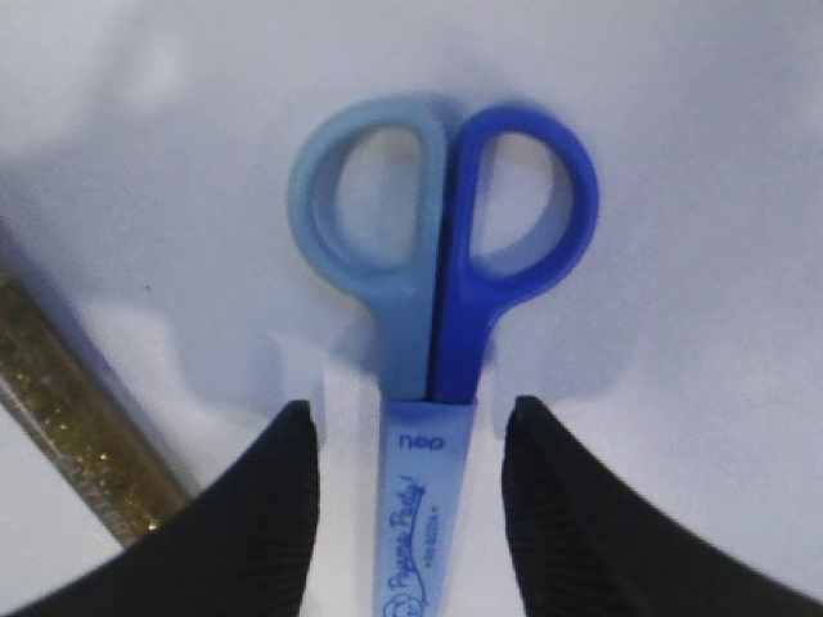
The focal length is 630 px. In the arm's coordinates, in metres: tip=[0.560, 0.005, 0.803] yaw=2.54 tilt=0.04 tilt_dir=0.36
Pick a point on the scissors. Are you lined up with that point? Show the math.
Scissors: at (430, 372)
Where the gripper would land: (408, 417)
Offset right in the image ≈ 0.004 m
Offset up in the image ≈ 0.010 m
Image right, in the arm's axes = (cos(yaw), sin(yaw)) = (cos(2.54), sin(2.54)) = (-0.824, 0.566)
Image up, in the arm's axes = (-sin(yaw), cos(yaw)) = (-0.566, -0.824)
Move = offset right × image right + offset up × image up = 0.004 × (-0.824, 0.566) + 0.010 × (-0.566, -0.824) = (-0.009, -0.006) m
New position = tip + move = (0.560, 0.005) + (-0.009, -0.006) = (0.551, -0.001) m
Length of the move = √((-0.009)² + (-0.006)²) = 0.011 m
Lined up (within 0.02 m)? 0.011 < 0.02, so yes
